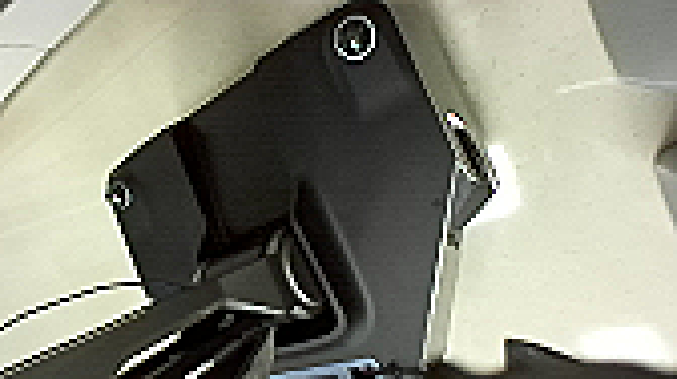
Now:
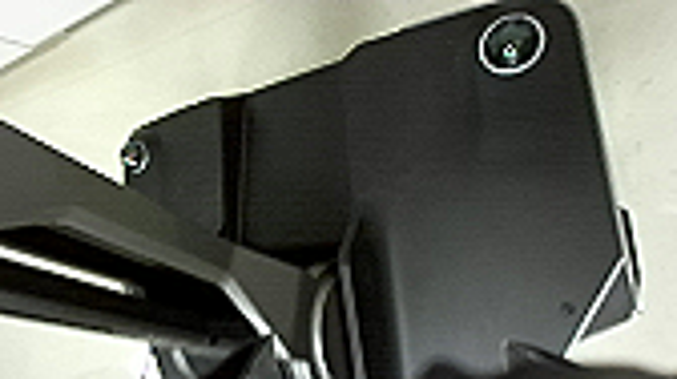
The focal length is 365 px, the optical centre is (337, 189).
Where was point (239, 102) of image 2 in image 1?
[186, 125]
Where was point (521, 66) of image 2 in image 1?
[365, 52]
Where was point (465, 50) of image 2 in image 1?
[327, 49]
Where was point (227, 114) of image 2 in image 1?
[179, 138]
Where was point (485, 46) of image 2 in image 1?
[339, 43]
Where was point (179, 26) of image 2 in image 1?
[108, 65]
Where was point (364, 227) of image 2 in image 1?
[302, 191]
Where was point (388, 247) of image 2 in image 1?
[321, 200]
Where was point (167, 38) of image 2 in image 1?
[101, 79]
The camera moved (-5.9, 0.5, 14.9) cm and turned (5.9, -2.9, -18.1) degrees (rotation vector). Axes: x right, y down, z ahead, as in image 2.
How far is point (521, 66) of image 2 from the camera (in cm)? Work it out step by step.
Match in image 1: (365, 52)
Lens distortion: small
With the camera's turn undone = (365, 52) rotated by (-5.9, 2.9, 18.1) degrees = (417, 110)
Parallax in x = 417 - 521 = -104 px
Pixels from centre = 417 - 337 = 80 px
Depth = (focal length * move right - pixels from centre * move ahead) / parallax = (365 * (-5.9) - 80 * 14.9) / (-104) = (-2153.5 - 1192) / (-104) = -3345.5 / (-104) = 32.2 cm
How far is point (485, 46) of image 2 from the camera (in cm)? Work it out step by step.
Match in image 1: (339, 43)
Lens distortion: small
With the camera's turn undone = (339, 43) rotated by (-5.9, 2.9, 18.1) degrees = (395, 94)
Parallax in x = 395 - 485 = -90 px
Pixels from centre = 395 - 337 = 58 px
Depth = (focal length * move right - pixels from centre * move ahead) / parallax = (365 * (-5.9) - 58 * 14.9) / (-90) = (-2153.5 - 864.2) / (-90) = -3017.7 / (-90) = 33.5 cm
